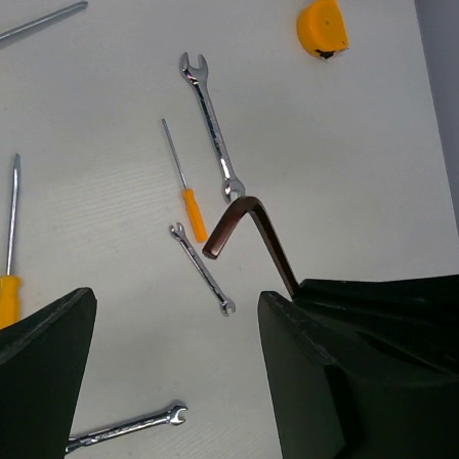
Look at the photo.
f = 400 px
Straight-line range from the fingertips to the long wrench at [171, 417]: 0.255 m.
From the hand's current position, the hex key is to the right.
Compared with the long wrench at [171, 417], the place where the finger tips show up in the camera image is higher.
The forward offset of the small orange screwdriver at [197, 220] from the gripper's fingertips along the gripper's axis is 0.176 m.
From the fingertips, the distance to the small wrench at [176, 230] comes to 0.224 m.
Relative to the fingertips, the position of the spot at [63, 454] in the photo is lower.
